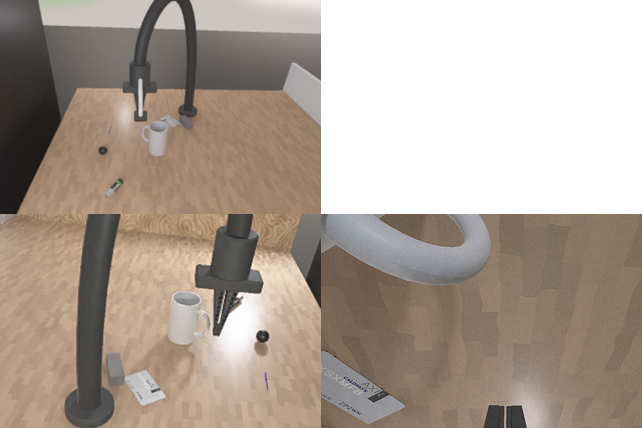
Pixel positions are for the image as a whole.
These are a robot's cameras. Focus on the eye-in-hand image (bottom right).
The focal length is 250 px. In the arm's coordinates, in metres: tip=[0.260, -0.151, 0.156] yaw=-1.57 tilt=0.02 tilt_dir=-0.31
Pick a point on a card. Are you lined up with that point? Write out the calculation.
Card: at (354, 391)
Where the gripper would land: (505, 304)
Offset right in the picture ≈ -0.134 m
Offset up in the picture ≈ -0.090 m
Picture right, in the arm's axes = (cos(yaw), sin(yaw)) = (cos(-1.57), sin(-1.57)) = (0.001, -1.000)
Picture up, in the arm's axes = (-sin(yaw), cos(yaw)) = (1.000, 0.001)
Move = offset right × picture right + offset up × picture up = -0.134 × (0.001, -1.000) + (-0.090) × (1.000, 0.001) = (-0.090, 0.134) m
Goal = tip + move = (0.260, -0.151) + (-0.090, 0.134) = (0.170, -0.017) m
Distance to move = √((-0.090)² + 0.134²) = 0.161 m
Lined up (within 0.02 m)? 0.161 ≥ 0.02, so no
